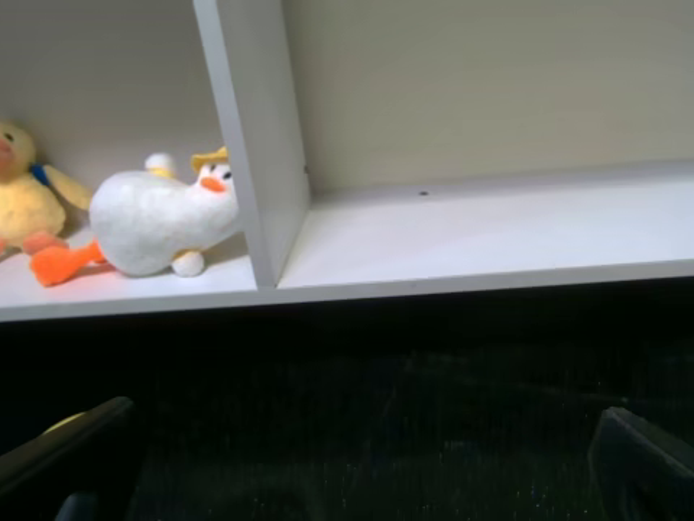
(1) With pixel columns counted from the left edge, is the yellow plush duck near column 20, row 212's column minus the centre column negative or positive?
Solution: Negative.
(2) If the wrist turned the camera toward the yellow plush duck, would it be turning right or left?
Solution: Left.
